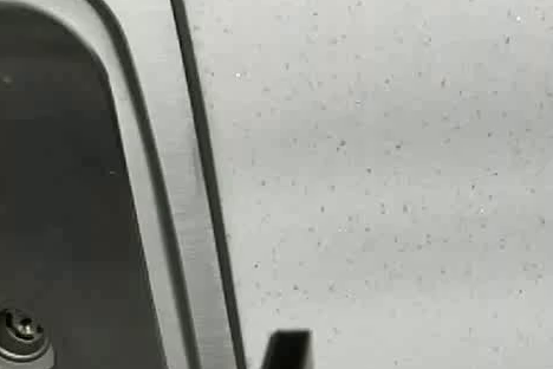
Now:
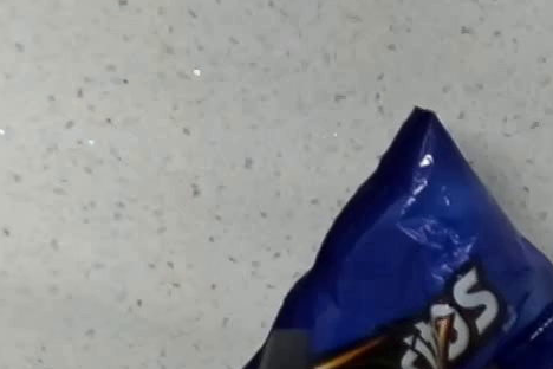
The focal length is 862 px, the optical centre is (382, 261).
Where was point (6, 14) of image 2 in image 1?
[430, 158]
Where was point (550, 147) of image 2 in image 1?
out of view
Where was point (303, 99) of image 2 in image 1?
out of view
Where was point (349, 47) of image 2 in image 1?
out of view
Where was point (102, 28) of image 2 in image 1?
[480, 151]
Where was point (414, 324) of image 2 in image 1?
out of view
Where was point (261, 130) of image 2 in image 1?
out of view
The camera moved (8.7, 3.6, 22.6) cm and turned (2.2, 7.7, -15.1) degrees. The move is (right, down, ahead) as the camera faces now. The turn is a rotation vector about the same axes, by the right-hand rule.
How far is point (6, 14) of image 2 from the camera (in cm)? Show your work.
In image 1: (430, 158)
Lens distortion: small
With the camera's turn undone = (430, 158) rotated by (-2.2, -7.7, 15.1) degrees = (336, 192)
Disparity in x = 336 - 6 = 330 px
Pixels from centre = 336 - 382 = -46 px
Depth = (focal length × move right - pixels from centre × move ahead) / disparity = (862 × 8.7 - (-46) × 22.6) / 330 = (7499.4 - (-1039.6)) / 330 = 8539 / 330 = 25.9 cm
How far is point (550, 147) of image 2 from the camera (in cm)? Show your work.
In image 1: out of view, so can't triangulate
Depth by eye ≈ 28.0 cm
